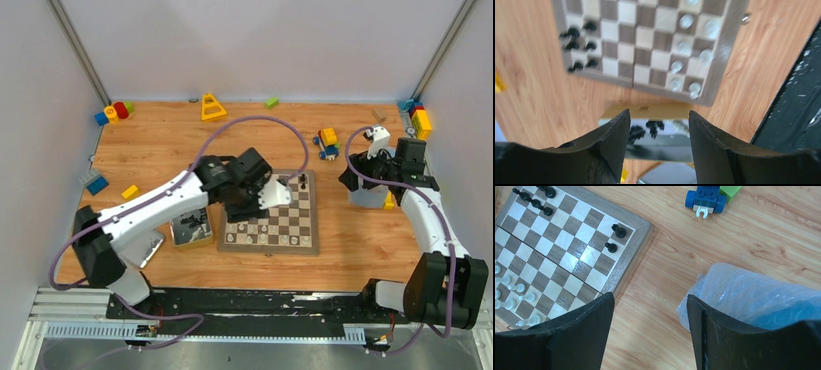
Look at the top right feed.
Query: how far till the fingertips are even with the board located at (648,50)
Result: ~138 millimetres
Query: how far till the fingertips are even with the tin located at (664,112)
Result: ~89 millimetres
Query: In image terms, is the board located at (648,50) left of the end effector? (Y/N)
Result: Y
